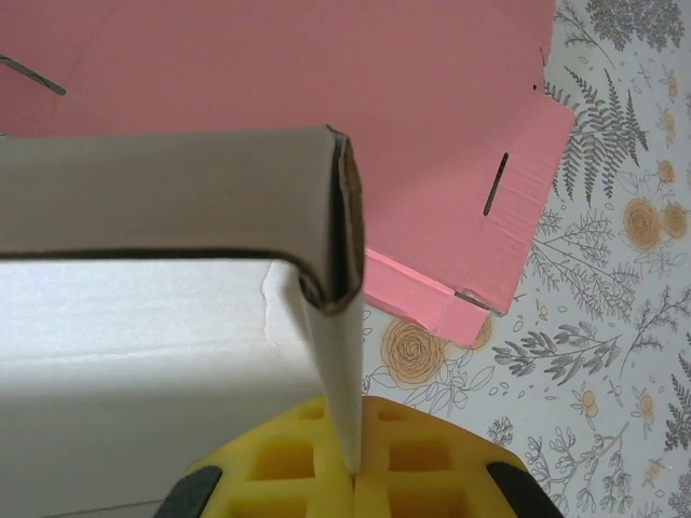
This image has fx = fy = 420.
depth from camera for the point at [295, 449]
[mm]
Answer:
71
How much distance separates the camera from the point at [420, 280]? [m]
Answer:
0.214
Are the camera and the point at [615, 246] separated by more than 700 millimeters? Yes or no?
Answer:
No.
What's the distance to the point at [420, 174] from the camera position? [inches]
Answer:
8.5
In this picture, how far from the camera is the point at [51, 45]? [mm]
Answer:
158
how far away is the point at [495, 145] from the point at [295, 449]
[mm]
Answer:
206
